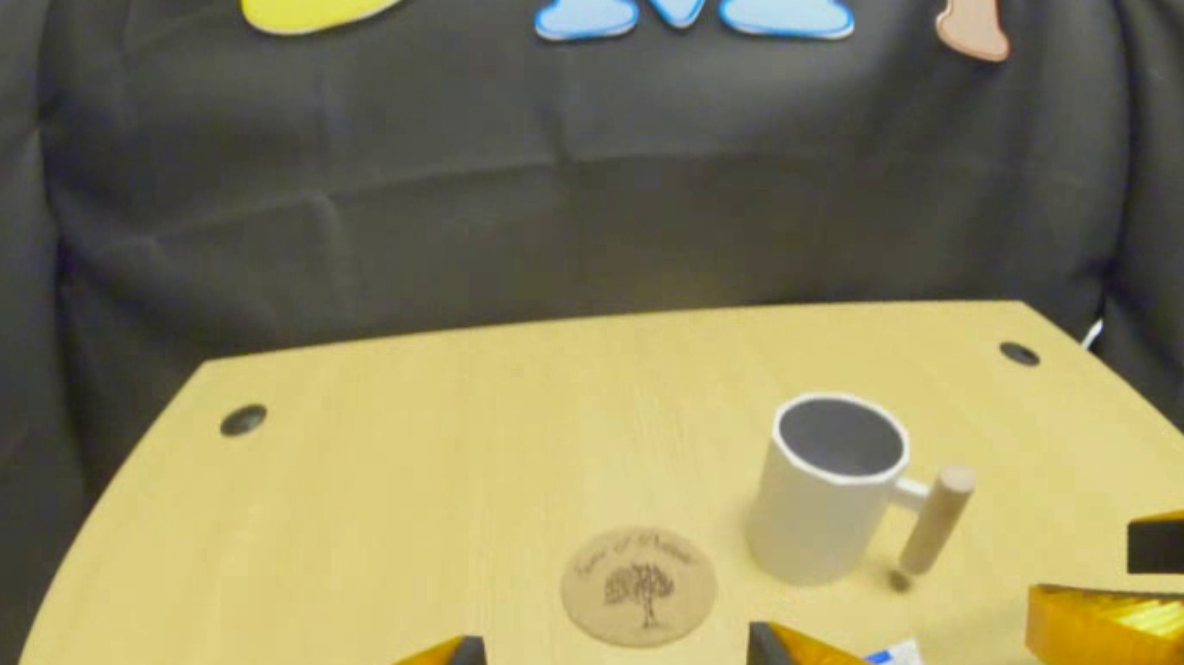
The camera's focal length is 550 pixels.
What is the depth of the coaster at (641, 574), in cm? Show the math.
Real size ≈ 10.0 cm
Edges: (562, 587), (716, 587)
Size in pixels = 716 − 562 = 154 px
Distance from the camera = focal length × real size / size in pixels = 550 × 10.0 / 154 = 35.7 cm
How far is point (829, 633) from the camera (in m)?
0.302
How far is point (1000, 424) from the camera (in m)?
0.462
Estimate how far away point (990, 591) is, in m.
0.307
